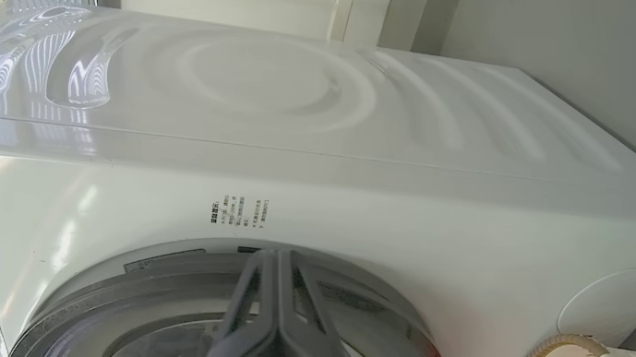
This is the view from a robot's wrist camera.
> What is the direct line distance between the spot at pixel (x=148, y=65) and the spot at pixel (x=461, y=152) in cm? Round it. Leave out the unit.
40
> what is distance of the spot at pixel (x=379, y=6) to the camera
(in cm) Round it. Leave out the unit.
138
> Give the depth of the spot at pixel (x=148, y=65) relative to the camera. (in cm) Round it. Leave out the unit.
58
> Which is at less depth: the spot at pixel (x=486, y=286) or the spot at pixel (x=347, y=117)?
spot at pixel (x=486, y=286)
